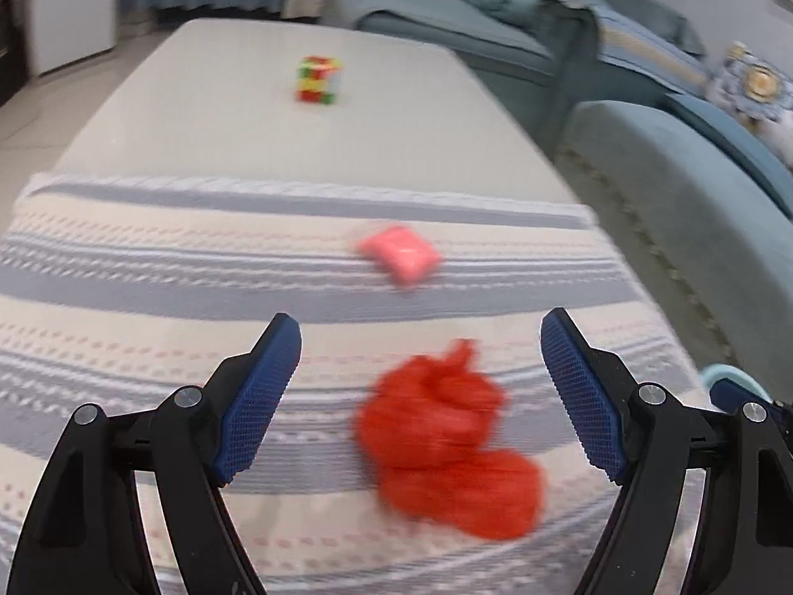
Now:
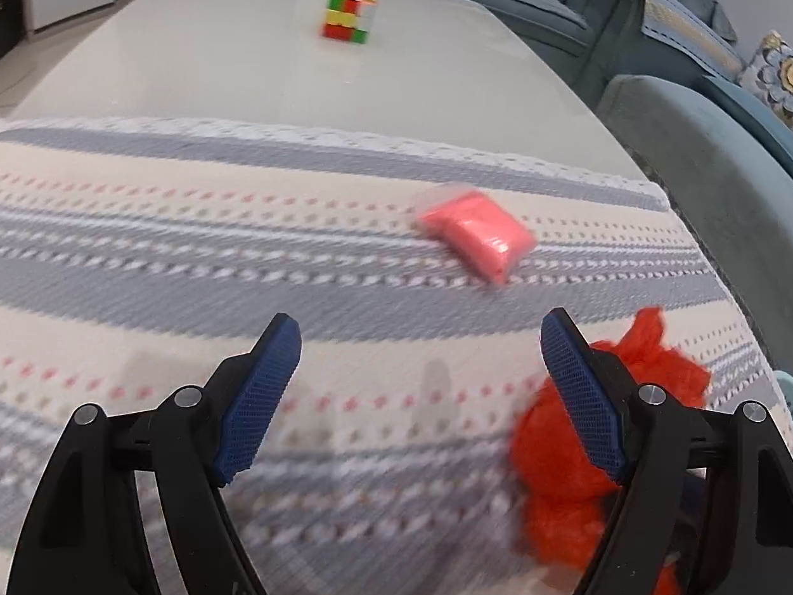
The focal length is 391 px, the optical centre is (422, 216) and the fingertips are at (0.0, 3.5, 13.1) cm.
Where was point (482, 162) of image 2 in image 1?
[415, 200]
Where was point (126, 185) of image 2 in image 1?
[157, 227]
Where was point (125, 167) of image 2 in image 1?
[154, 214]
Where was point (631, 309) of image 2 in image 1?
[530, 308]
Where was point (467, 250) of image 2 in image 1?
[390, 266]
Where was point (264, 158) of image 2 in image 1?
[253, 207]
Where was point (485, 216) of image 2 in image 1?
[405, 243]
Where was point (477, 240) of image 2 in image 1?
[398, 260]
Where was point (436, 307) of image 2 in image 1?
[367, 305]
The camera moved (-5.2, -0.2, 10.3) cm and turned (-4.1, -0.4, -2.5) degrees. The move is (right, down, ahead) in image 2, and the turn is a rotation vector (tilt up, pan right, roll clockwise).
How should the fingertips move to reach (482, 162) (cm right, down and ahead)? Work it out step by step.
Match in image 1: (415, 200)
Lens distortion: small
With the camera's turn undone = (415, 200) rotated by (4.1, 0.4, 2.5) degrees = (419, 172)
Shift in x = 419 - 482 = -63 px
Pixels from centre = 419 - 422 = -3 px
Depth = (focal length * move right - pixels from centre * move ahead) / shift = (391 * (-5.2) - (-3) * 10.3) / (-63) = (-2033.2 - (-30.9)) / (-63) = -2002.3 / (-63) = 31.8 cm
Right of the camera = (x - centre x) * depth / focal length = (482 - 422) * 31.8 / 391 = 4.9 cm
Down from the camera = (y - centre y) * depth / focal length = (162 - 216) * 31.8 / 391 = -4.4 cm
Offset = (right, down, depth) - fingertips = (4.9, -4.4, 31.8) - (0.0, 3.5, 13.1) = (4.9, -7.9, 18.7) cm
Between the fingers? no
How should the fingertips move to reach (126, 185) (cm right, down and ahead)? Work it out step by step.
Match in image 1: (157, 227)
Lens distortion: noticeable, but triangulation still works here
With the camera's turn undone = (157, 227) rotated by (4.1, 0.4, 2.5) degrees = (161, 188)
Shift in x = 161 - 126 = 35 px
Pixels from centre = 161 - 422 = -261 px
Depth = (focal length * move right - pixels from centre * move ahead) / shift = (391 * (-5.2) - (-261) * 10.3) / 35 = (-2033.2 - (-2688.3)) / 35 = 655.1 / 35 = 18.7 cm
Right of the camera ≈ -18.0 cm
Down from the camera ≈ -1.9 cm
Offset = (right, down, depth) - fingertips = (-18.0, -1.9, 18.7) - (0.0, 3.5, 13.1) = (-18.0, -5.4, 5.6) cm
Between the fingers? no
